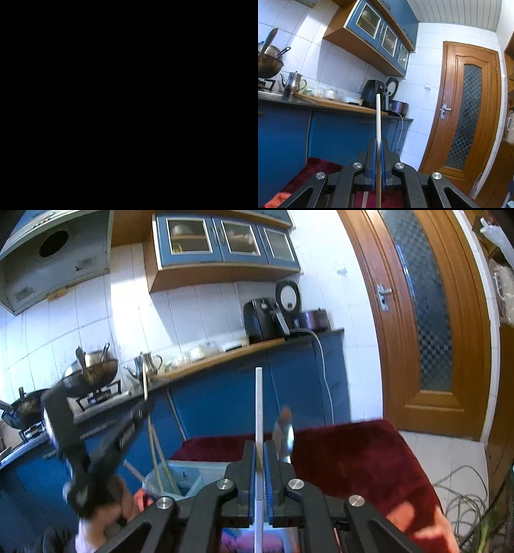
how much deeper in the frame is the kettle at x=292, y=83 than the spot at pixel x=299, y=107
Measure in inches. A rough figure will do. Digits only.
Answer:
10
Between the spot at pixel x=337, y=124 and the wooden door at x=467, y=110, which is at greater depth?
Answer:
wooden door at x=467, y=110
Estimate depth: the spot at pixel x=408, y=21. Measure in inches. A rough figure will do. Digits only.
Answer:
51
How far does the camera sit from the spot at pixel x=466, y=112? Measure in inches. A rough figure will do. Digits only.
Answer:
46
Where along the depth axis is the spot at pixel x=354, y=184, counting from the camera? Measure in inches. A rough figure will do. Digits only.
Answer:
2
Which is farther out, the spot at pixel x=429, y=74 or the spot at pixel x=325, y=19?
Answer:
spot at pixel x=429, y=74
